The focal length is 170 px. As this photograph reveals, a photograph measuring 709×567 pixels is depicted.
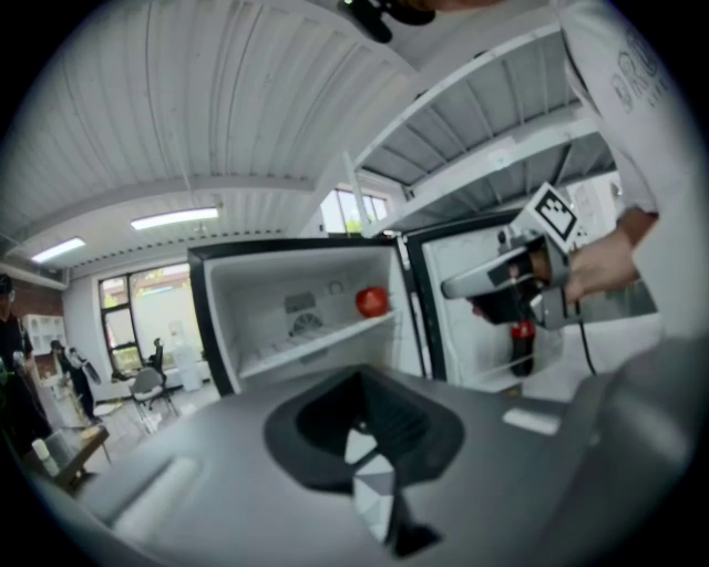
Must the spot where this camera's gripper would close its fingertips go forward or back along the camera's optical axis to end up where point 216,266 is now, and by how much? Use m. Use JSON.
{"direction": "forward", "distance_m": 0.074}

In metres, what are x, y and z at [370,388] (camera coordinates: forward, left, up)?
(0.093, -0.008, -0.065)

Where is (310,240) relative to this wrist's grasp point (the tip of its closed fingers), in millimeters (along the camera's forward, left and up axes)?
(160, 86, 125)

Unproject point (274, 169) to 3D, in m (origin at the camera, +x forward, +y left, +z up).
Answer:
(1.819, 1.090, 1.492)

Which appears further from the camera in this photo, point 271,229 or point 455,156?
point 271,229

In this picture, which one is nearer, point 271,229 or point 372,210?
point 271,229

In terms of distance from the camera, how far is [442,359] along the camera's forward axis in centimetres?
34.9

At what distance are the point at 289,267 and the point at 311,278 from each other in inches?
6.55

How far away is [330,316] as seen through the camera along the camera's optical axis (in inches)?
19.31

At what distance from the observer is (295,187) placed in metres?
2.103

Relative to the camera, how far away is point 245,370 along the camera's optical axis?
0.196m

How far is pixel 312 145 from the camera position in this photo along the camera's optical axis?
1.622m

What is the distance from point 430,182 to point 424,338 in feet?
3.975

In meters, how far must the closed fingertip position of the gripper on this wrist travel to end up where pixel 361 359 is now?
0.464

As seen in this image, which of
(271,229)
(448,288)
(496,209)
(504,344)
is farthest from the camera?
(271,229)

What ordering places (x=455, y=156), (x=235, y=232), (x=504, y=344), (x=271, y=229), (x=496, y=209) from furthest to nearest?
(x=271, y=229)
(x=235, y=232)
(x=455, y=156)
(x=496, y=209)
(x=504, y=344)

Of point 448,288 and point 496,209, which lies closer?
point 448,288

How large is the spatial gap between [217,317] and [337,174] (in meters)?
2.302

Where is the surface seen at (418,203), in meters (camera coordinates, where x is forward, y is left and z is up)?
(0.622, -0.249, 0.327)

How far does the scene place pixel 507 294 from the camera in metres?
0.162

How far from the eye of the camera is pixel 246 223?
2.820 m

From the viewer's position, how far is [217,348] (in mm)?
167

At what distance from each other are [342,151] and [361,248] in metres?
2.026

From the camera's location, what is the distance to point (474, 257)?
342 mm

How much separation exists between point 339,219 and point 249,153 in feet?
11.226

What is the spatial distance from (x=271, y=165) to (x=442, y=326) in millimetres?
2461

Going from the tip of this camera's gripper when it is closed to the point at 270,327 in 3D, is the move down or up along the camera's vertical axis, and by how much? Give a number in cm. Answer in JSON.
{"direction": "down", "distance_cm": 5.7}
